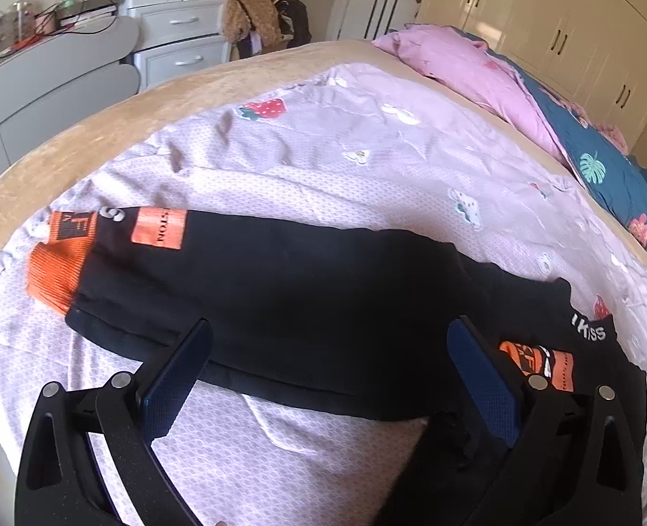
**Question:** Tell me the distance between the camera and the spot at (550, 271). Measure in inches. Say it as you would aloud.
**Answer:** twelve inches

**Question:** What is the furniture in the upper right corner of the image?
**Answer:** It is a set of cream-coloured cabinets with dark handles.

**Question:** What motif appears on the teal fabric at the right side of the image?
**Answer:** The teal fabric bears a pale green leaf motif.

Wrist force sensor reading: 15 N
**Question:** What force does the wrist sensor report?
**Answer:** The wrist sensor reports a force of 15 N.

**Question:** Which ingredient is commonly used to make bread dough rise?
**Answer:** Yeast

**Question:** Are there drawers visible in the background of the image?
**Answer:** Yes, there are drawers with handles in the upper left part of the background.

**Question:** What's the depth to the lilac strawberry-print sheet at (329, 163) in inches? Say it as you would aloud.
**Answer:** twelve inches

**Question:** Give me the range from the camera to the spot at (84, 217). Measure in inches. Say it as you would aloud.
**Answer:** seven inches

